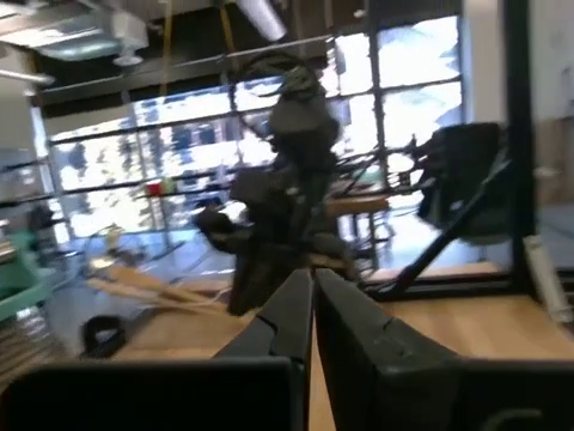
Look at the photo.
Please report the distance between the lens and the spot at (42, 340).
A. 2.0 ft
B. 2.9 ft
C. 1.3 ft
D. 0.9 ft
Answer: C
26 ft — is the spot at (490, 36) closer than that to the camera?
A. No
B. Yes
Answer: B
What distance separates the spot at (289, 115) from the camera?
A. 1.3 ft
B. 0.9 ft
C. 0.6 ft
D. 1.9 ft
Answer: A
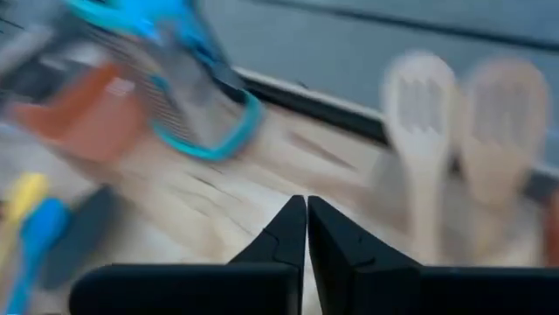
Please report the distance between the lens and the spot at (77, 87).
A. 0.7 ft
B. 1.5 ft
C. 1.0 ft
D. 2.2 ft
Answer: B
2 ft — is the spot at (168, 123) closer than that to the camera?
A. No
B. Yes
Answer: B
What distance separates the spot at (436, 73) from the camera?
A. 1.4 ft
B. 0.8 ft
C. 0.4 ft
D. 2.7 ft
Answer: B
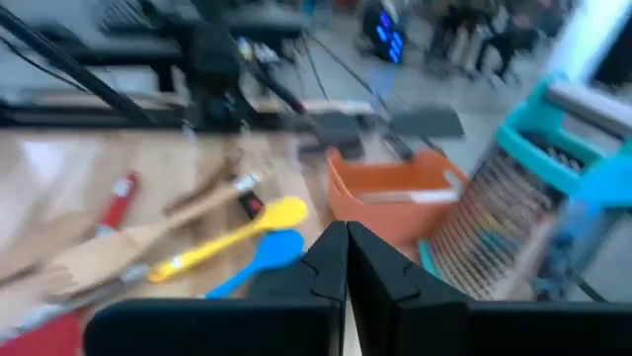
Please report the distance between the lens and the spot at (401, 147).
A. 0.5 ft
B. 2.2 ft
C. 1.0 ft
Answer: B
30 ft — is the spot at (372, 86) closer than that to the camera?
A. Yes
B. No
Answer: A
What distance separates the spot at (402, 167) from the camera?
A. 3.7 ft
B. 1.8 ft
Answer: B
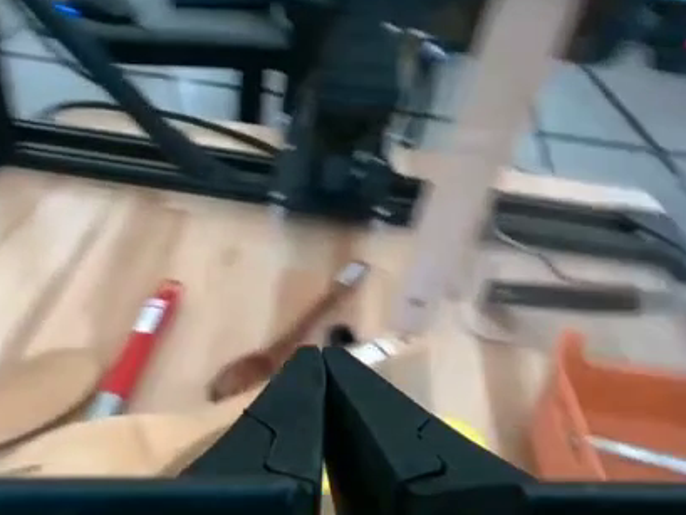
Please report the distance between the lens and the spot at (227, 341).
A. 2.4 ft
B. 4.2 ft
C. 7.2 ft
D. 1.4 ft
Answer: D
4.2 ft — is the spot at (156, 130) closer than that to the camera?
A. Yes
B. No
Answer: A
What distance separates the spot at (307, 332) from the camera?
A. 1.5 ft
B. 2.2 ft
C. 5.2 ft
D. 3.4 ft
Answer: A
